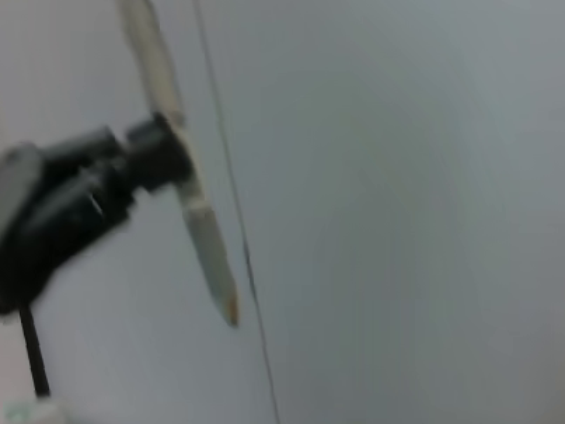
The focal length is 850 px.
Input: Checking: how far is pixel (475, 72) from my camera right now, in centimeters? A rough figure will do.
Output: 49
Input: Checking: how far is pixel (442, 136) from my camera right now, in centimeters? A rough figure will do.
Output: 52
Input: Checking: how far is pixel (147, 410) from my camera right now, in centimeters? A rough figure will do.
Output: 87
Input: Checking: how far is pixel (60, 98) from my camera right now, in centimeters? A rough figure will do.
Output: 85
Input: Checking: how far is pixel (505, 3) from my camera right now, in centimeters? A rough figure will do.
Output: 47
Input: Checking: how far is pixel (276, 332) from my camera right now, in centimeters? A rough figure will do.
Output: 69
